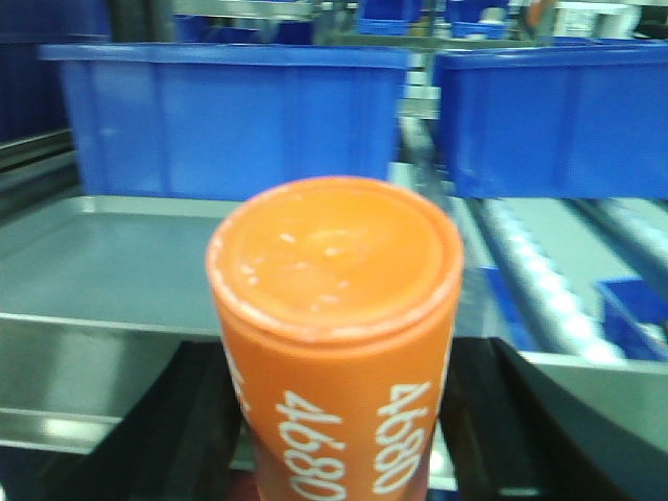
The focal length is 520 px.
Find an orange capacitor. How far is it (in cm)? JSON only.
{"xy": [334, 261], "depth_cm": 8.7}
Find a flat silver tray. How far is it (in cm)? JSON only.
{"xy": [115, 261], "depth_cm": 42.1}
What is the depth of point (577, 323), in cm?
36.0
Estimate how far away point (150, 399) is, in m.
0.091
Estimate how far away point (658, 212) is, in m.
0.610
